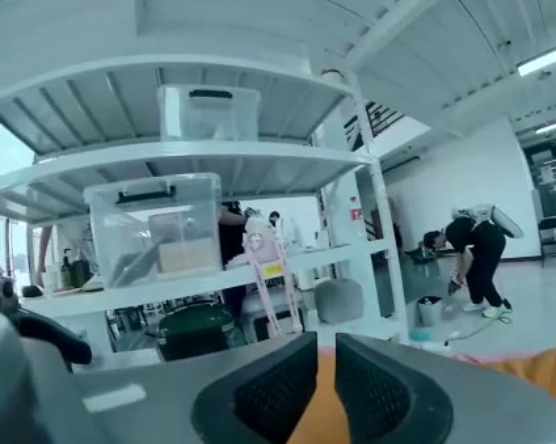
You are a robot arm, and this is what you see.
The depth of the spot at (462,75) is 154cm.
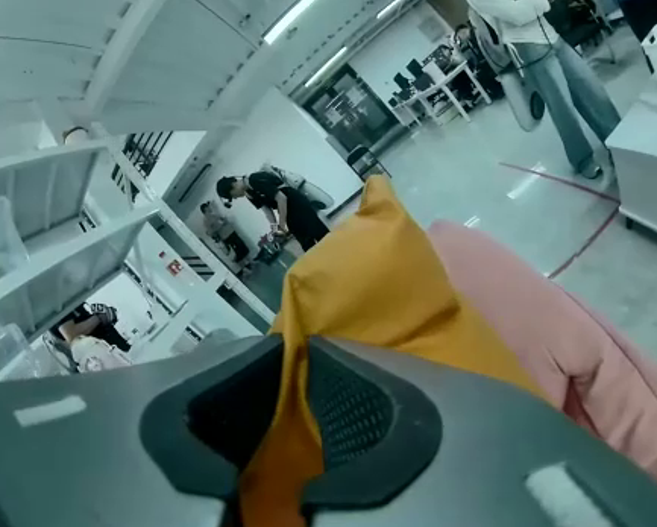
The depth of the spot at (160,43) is 111cm.
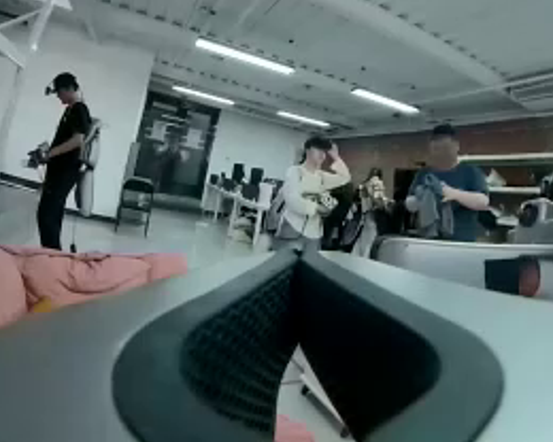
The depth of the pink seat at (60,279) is 83cm.
